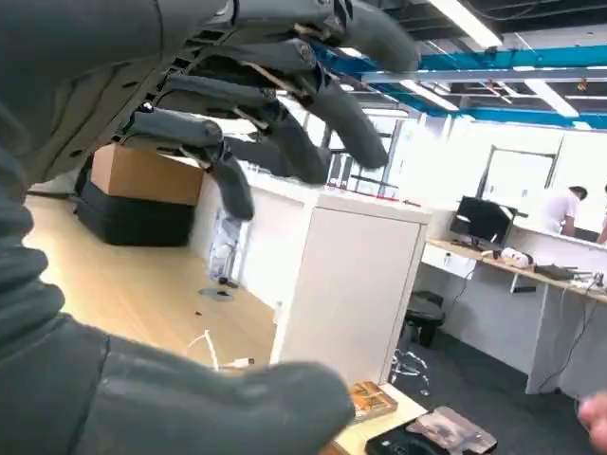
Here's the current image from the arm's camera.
Query: Can you tell how far the spot at (296, 290) is from the camera?
Result: 44.9 cm
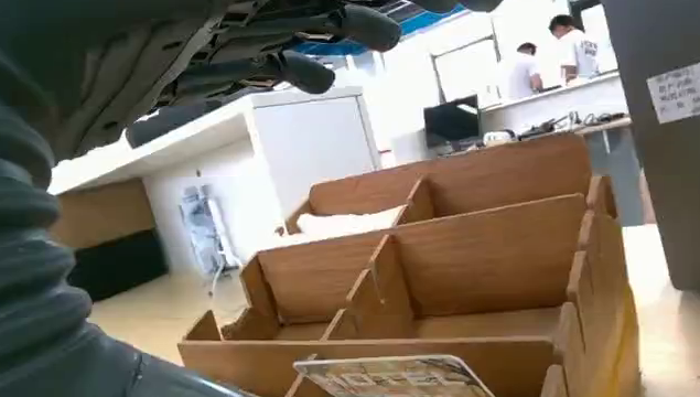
Query: Can you tell how far the card at (412, 387) is from the camera?
Result: 13.3 cm
